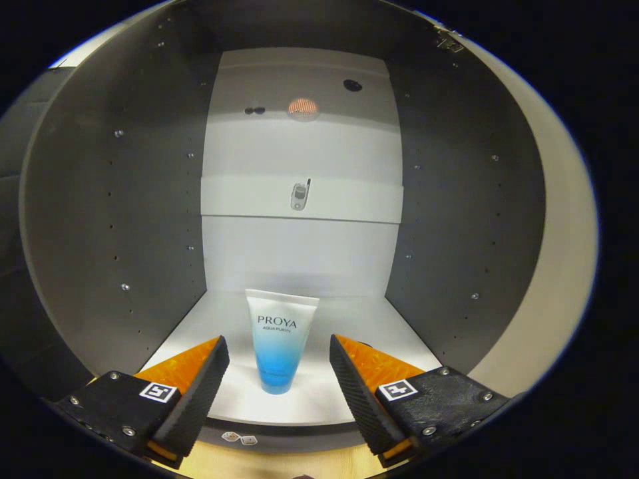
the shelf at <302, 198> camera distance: 34.9 centimeters.
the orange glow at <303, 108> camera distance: 31.9 centimeters.
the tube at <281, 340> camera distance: 13.6 centimeters.
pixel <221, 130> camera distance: 31.1 centimeters.
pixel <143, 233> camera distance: 18.0 centimeters.
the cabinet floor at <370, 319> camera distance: 31.6 centimeters.
